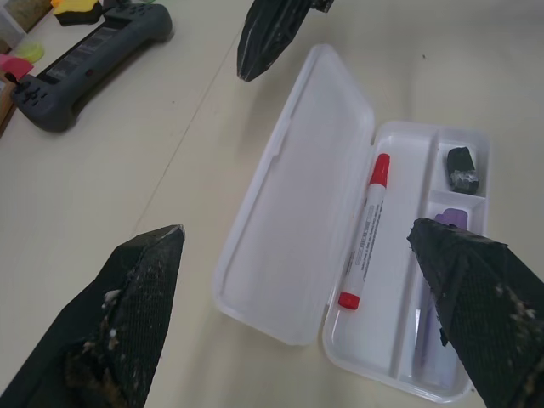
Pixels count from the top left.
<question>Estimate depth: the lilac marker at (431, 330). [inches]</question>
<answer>8.6in or so.</answer>
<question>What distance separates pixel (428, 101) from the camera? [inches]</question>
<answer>12.3in.</answer>
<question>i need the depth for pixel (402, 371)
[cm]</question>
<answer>Roughly 21.3cm from the viewpoint.</answer>
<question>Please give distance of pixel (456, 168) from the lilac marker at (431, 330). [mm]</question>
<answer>Estimated: 125mm.</answer>
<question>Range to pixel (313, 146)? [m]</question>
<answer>That's 0.230m.</answer>
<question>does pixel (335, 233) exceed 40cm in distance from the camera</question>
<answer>No</answer>
